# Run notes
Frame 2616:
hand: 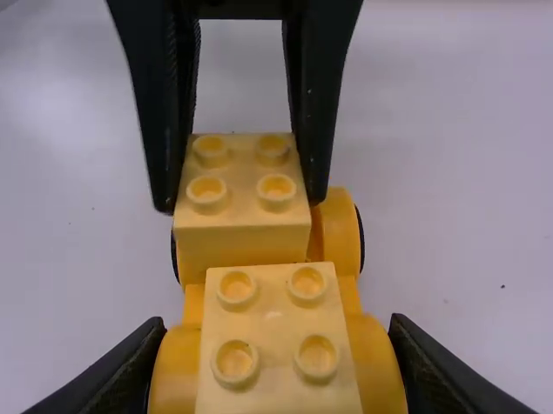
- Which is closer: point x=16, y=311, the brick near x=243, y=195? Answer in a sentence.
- The brick near x=243, y=195 is closest.
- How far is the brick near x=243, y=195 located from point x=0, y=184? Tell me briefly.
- Roughly 14.9 cm.
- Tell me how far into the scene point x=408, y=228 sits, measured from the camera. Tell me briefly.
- Close to 14.1 cm.
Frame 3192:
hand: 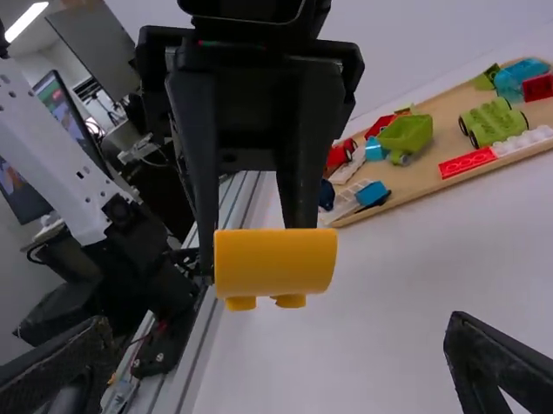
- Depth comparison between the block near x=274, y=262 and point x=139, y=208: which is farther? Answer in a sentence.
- It would be point x=139, y=208.
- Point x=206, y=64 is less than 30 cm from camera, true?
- Yep.
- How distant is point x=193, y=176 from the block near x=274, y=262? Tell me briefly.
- Looks like 5.8 cm.
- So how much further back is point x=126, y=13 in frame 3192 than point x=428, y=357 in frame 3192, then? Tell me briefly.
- Looks like 45.2 cm.
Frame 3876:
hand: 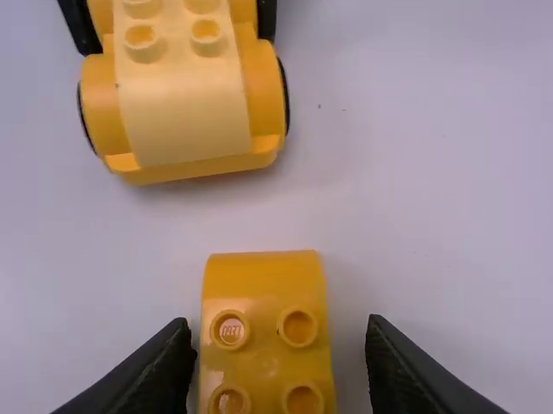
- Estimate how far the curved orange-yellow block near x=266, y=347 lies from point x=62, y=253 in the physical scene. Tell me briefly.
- 7.6 cm
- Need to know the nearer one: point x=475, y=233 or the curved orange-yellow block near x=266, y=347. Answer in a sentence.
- The curved orange-yellow block near x=266, y=347 is in front.
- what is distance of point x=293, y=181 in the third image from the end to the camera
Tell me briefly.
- Close to 8.5 cm.
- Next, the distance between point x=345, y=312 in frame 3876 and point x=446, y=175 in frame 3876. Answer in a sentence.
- My estimate is 6.1 cm.
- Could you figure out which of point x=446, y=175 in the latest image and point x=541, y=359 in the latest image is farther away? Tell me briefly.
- Point x=446, y=175 in the latest image, by depth.
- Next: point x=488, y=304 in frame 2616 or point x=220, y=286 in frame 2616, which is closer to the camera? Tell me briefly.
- point x=220, y=286 in frame 2616
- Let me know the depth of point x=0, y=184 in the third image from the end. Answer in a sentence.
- Point x=0, y=184 in the third image from the end sits about 16.4 cm away.
